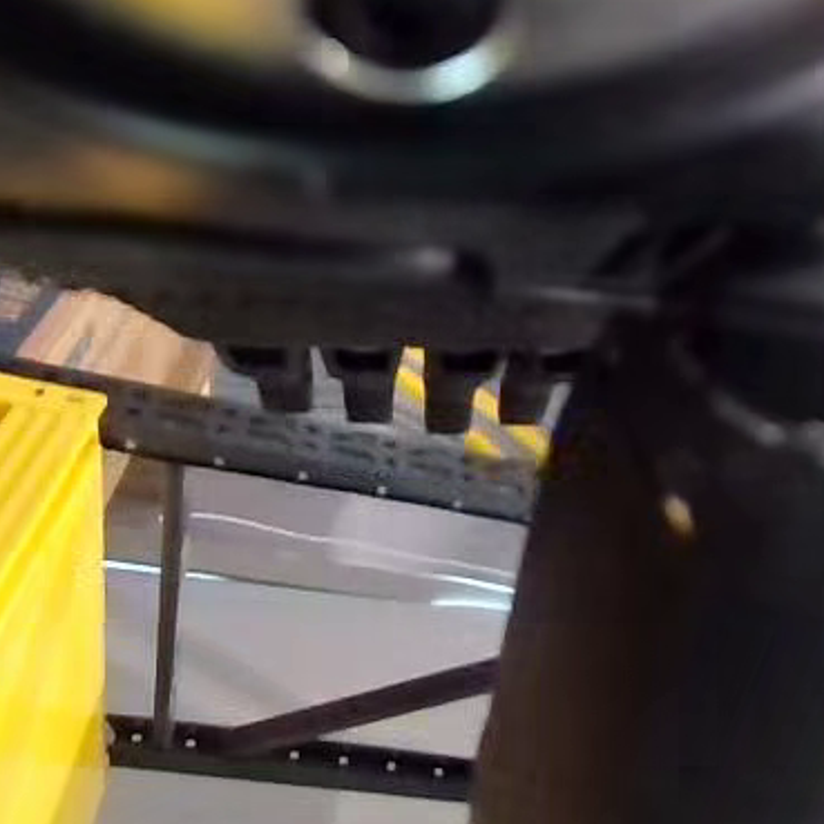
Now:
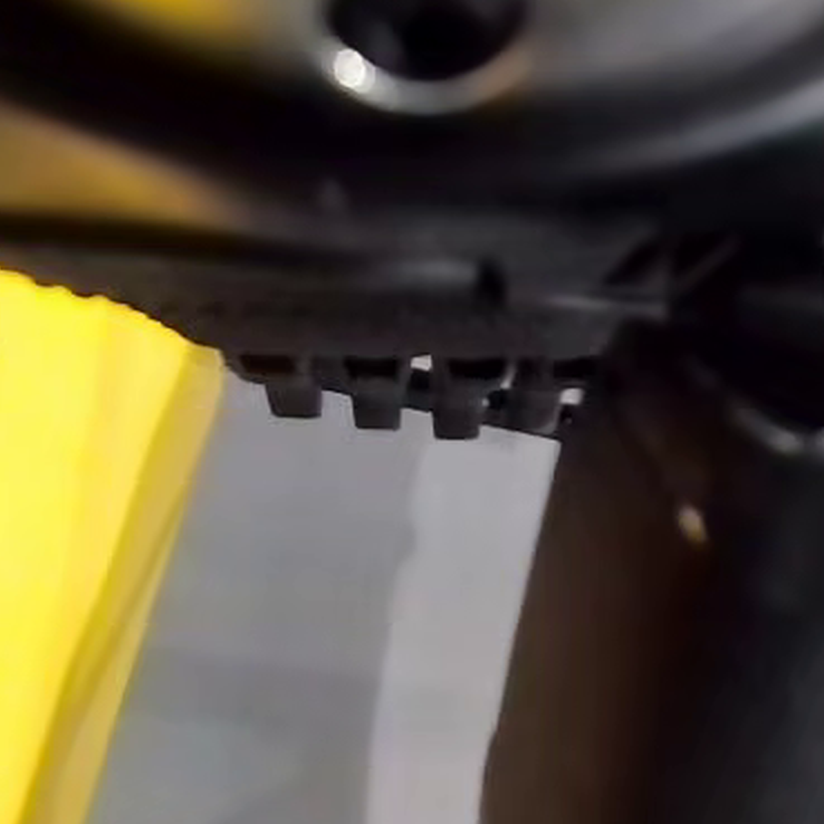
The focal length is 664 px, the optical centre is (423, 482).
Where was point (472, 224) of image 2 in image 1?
on the gripper
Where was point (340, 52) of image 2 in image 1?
moved
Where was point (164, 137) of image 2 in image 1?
moved
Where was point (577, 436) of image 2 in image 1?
on the gripper
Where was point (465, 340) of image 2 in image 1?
on the gripper
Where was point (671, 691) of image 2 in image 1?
on the gripper
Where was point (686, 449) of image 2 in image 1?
on the gripper
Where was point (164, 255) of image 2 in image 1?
on the gripper
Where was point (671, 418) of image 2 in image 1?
on the gripper
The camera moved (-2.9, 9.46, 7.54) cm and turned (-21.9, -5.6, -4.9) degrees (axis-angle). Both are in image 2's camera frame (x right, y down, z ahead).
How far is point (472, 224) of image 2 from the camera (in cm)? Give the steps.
Same point in image 1: it moves with the camera, so can't triangulate
Estimated depth ~ 4.9 cm
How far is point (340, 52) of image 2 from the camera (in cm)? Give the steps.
Same point in image 1: it moved, so can't triangulate
Estimated depth ~ 4.3 cm
